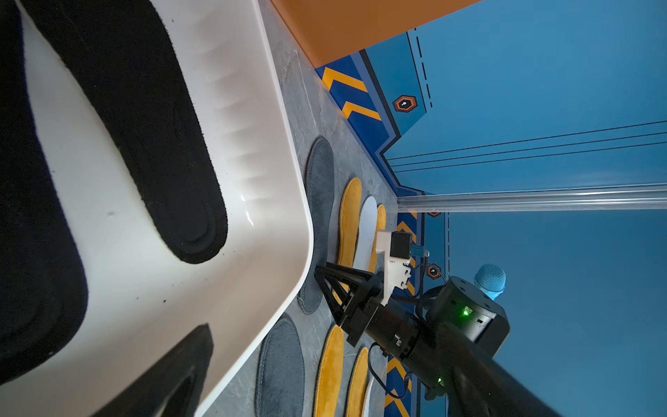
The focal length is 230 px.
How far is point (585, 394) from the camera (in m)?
0.522
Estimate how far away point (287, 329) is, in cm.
30.1
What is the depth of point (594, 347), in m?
0.537
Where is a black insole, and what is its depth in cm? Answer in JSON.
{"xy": [109, 41], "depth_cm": 15.2}
